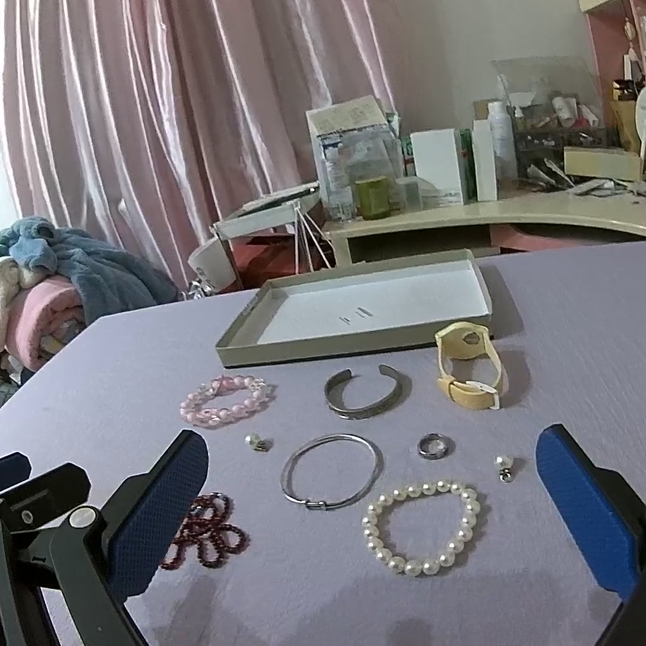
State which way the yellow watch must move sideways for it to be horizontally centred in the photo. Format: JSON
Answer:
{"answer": "left"}
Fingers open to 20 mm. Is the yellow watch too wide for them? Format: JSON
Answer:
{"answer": true}
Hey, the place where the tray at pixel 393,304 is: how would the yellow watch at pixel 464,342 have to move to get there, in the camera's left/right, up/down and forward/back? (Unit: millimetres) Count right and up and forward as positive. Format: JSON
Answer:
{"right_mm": -56, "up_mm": 38, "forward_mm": 141}
